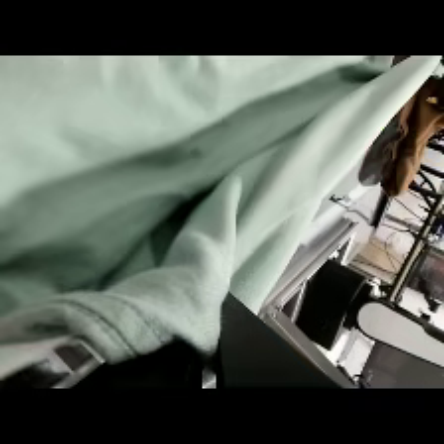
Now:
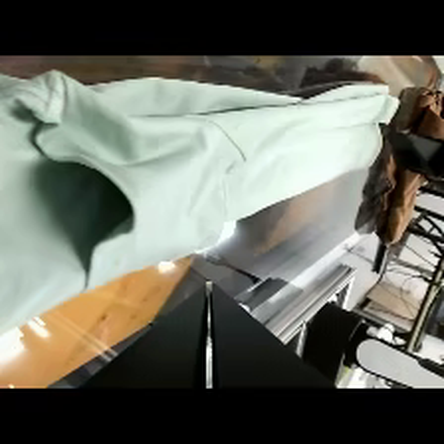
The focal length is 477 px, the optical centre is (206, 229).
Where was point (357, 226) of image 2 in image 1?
[362, 178]
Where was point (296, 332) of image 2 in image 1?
[296, 290]
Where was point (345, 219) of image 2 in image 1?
[354, 168]
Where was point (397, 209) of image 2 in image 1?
[406, 158]
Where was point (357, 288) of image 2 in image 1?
[355, 243]
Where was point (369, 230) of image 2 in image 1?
[375, 181]
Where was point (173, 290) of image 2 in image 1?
hidden
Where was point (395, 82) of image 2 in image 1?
out of view
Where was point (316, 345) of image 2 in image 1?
[314, 305]
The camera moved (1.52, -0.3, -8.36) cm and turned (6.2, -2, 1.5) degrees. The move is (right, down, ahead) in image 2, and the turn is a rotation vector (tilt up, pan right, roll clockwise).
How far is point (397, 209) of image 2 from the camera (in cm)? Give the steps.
Same point in image 1: (406, 158)
Lens distortion: small
With the camera's turn undone = (406, 158) rotated by (-6.2, 2, -1.5) degrees = (422, 204)
Shift in x = 422 - 397 = 25 px
Pixels from centre = 422 - 206 = 216 px
Depth = (focal length * move right - pixels from centre * move ahead) / shift = (477 * 1.52 - 216 * (-8.36)) / 25 = (725.04 - (-1805.76)) / 25 = 2530.8 / 25 = 101.2 cm
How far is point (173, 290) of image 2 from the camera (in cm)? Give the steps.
Same point in image 1: hidden, so can't triangulate
Depth: about 48.7 cm
